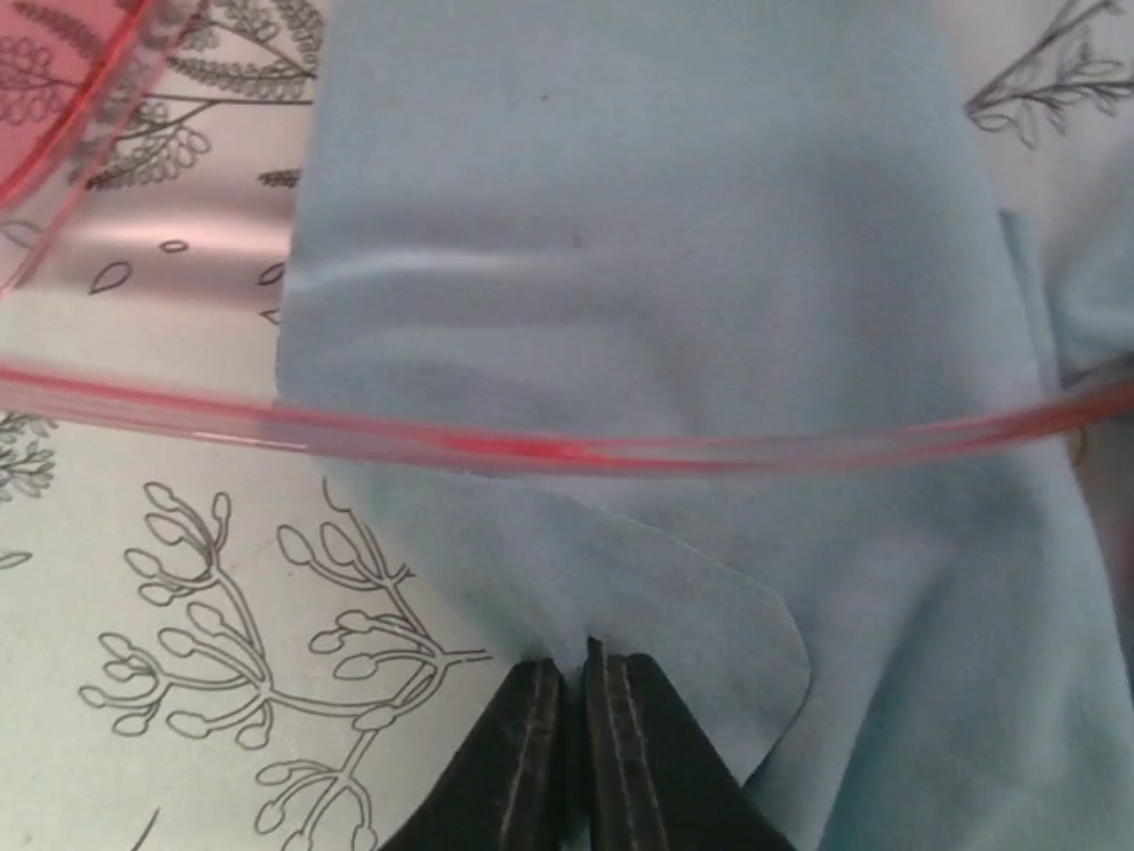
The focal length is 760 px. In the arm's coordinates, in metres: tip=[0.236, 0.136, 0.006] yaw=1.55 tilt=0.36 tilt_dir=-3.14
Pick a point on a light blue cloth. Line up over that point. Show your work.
Light blue cloth: pixel (645, 238)
Going straight down, the gripper lands at: (589, 703)
Gap right in the picture ≈ 0.008 m
Gap up in the picture ≈ 0.057 m
Picture right, in the arm's axes = (cos(yaw), sin(yaw)) = (cos(1.55), sin(1.55)) = (0.021, 1.000)
Picture up, in the arm's axes = (-sin(yaw), cos(yaw)) = (-1.000, 0.021)
Move = gap right × picture right + gap up × picture up = 0.008 × (0.021, 1.000) + 0.057 × (-1.000, 0.021) = (-0.057, 0.009) m
New position = tip + move = (0.236, 0.136) + (-0.057, 0.009) = (0.179, 0.145) m
Length of the move = √((-0.057)² + 0.009²) = 0.058 m
Lined up before moving (within 0.02 m)? 0.058 ≥ 0.02, so no
